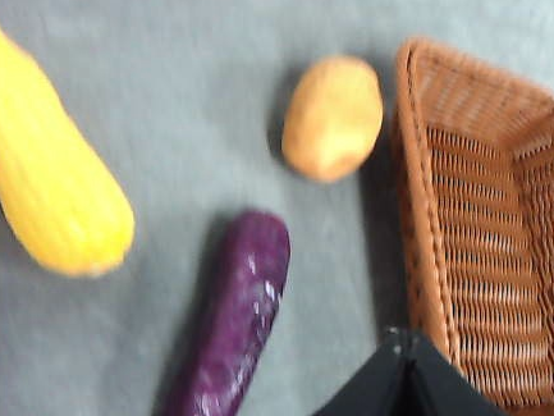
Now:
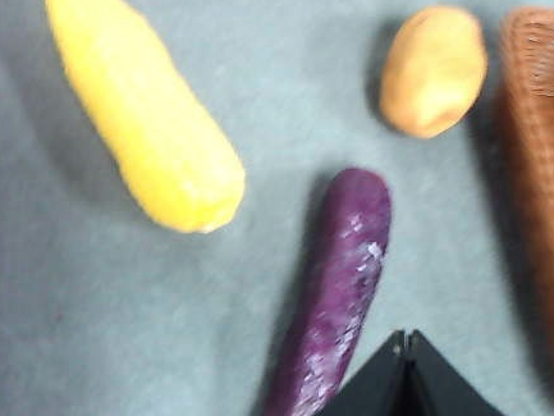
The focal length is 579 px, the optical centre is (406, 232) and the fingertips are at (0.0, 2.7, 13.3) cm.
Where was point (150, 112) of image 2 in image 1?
[38, 153]
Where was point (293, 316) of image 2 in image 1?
[184, 358]
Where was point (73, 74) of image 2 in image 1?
out of view
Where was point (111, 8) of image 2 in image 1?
[0, 49]
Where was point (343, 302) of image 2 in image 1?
[238, 342]
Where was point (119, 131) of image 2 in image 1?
[5, 172]
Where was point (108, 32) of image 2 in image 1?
out of view
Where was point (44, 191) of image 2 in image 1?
out of view
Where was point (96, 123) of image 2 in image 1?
out of view
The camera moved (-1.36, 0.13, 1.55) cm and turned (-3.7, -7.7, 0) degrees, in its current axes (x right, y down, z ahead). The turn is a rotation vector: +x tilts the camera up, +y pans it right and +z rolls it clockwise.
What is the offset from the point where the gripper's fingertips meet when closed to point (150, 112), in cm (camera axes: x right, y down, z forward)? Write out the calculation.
In image 1: (38, 153)
Lens distortion: small
Corrected for the turn = (38, 153) rotated by (3.7, 7.7, 0) degrees = (136, 122)
Parallax in x = 136 - 150 = -14 px
Pixels from centre = 136 - 406 = -270 px
Depth = (focal length * move right - pixels from centre * move ahead) / parallax = (579 * (-1.36) - (-270) * 1.55) / (-14) = (-787.44 - (-418.5)) / (-14) = -368.94 / (-14) = 26.4 cm
Right of the camera: about -11.5 cm
Down from the camera: about -5.4 cm
Offset = (right, down, depth) - fingertips = (-11.5, -5.4, 26.4) - (0.0, 2.7, 13.3) = (-11.5, -8.1, 13.1) cm
Would the fingertips close on that exact spot? no
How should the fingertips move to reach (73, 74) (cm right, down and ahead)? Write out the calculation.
In image 1: out of view, so can't triangulate
Depth by eye: about 26.5 cm
Right of the camera = (x - centre x) * depth / focal length = (73 - 406) * 26.5 / 579 = -15.2 cm
Down from the camera = (y - centre y) * depth / focal length = (74 - 232) * 26.5 / 579 = -7.2 cm
Offset = (right, down, depth) - fingertips = (-15.2, -7.2, 26.5) - (0.0, 2.7, 13.3) = (-15.2, -9.9, 13.2) cm
Would the fingertips close on that exact spot? no
